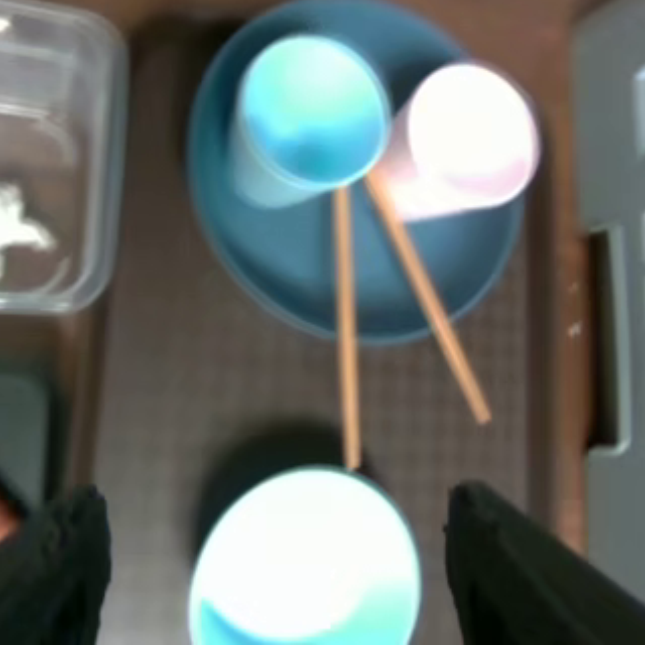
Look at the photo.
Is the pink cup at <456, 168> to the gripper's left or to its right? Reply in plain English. The pink cup at <456, 168> is positioned to the gripper's right.
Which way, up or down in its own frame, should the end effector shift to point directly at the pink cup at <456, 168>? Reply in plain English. In gripper coordinates, pointing straight at the pink cup at <456, 168> requires the gripper to move down.
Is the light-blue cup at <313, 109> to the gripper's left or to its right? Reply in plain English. The light-blue cup at <313, 109> is positioned to the gripper's right.
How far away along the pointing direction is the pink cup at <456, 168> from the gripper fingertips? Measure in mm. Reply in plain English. In the pointing direction, the distance still to close between the jaws and the pink cup at <456, 168> is 265 mm.
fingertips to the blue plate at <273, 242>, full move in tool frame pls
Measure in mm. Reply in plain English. Using the gripper's own axes, the move from the fingertips to the blue plate at <273, 242> is 1 mm right, 79 mm down and 293 mm forward.
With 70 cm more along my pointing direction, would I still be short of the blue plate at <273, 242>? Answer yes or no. no
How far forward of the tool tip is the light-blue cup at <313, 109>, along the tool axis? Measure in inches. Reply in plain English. Along the gripper's pointing direction, the light-blue cup at <313, 109> lies ahead of the fingertips by 11.0 in.
